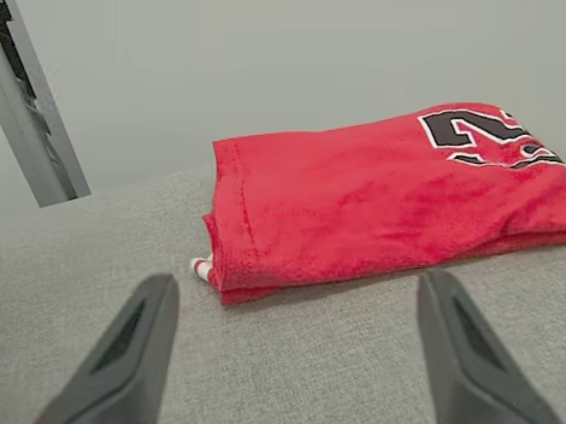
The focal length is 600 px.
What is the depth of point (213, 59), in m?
0.727
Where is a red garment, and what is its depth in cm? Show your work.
Location: (426, 188)
Edges: (206, 225), (561, 163)
Size in the image = √((561 − 206)² + (225 − 163)²) = 360 px
Actual size ≈ 20.2 cm
Depth = focal length × actual size ÷ size in the image = 600 × 20.2 ÷ 360 = 33.7 cm
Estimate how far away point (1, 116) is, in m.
0.699
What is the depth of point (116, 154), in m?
0.757
